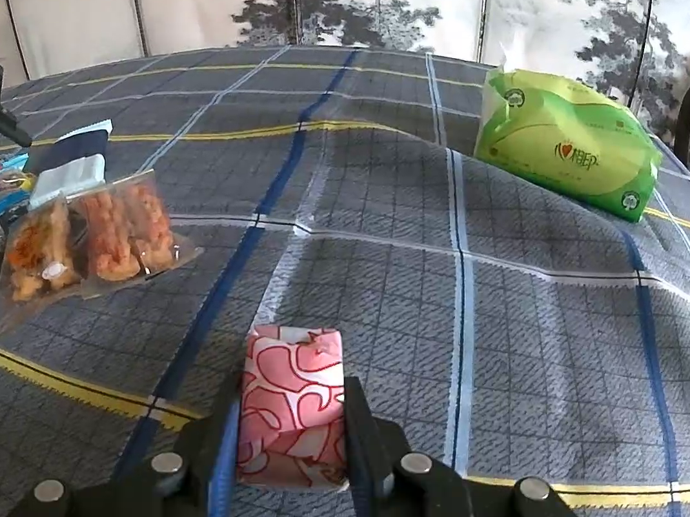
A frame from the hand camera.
1. Going by the picture, should the green tissue pack be shifted right or left to make it more off-centre?
Right.
2. Someone behind the camera has a finger on the green tissue pack. Should I tell them to slide it right or left to reach the pink-and-white patterned packet near column 293, row 405?
Left.
3. If they were matching objects, which would take up more pixels in this wrist-camera shot, the pink-and-white patterned packet near column 293, row 405 or the green tissue pack?
The pink-and-white patterned packet.
4. If a depth image from this camera shows near things brighter, would the green tissue pack appear brighter than the pink-and-white patterned packet near column 293, row 405?
No.
